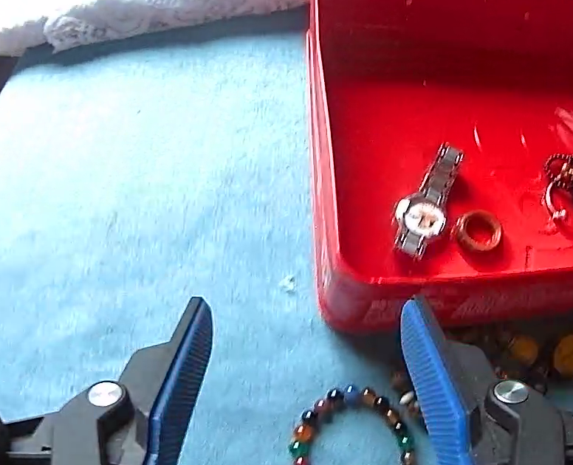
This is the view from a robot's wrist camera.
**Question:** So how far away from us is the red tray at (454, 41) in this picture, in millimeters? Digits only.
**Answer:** 322

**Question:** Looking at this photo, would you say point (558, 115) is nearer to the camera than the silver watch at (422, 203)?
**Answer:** No

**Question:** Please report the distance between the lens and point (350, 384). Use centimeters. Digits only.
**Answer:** 21.1

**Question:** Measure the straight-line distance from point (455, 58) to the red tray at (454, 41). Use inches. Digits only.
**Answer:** 0.6

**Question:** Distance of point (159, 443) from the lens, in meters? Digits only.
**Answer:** 0.071

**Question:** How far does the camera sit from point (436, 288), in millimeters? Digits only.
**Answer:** 172

